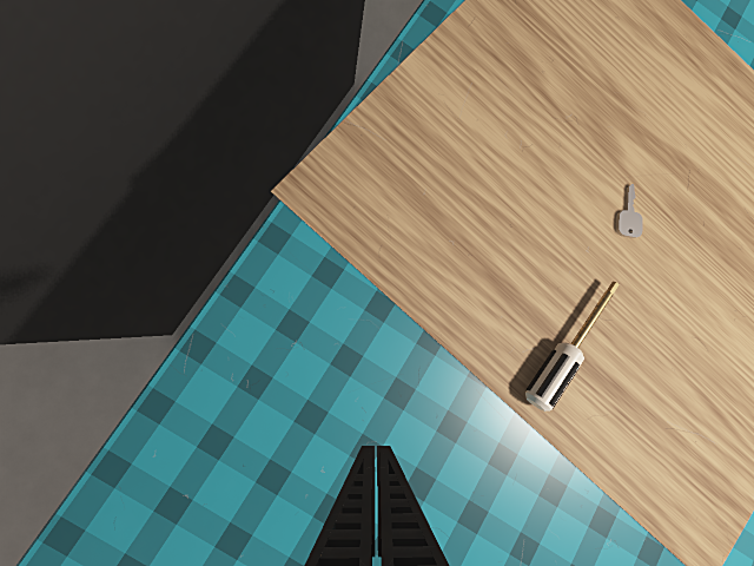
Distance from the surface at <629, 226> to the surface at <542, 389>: 0.159 m
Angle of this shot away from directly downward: 10°
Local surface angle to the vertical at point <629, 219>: 90°
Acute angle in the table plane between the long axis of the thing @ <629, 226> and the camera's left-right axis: 82°
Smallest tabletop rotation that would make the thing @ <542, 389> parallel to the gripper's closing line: 51°
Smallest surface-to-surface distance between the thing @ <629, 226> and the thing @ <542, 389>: 0.044 m
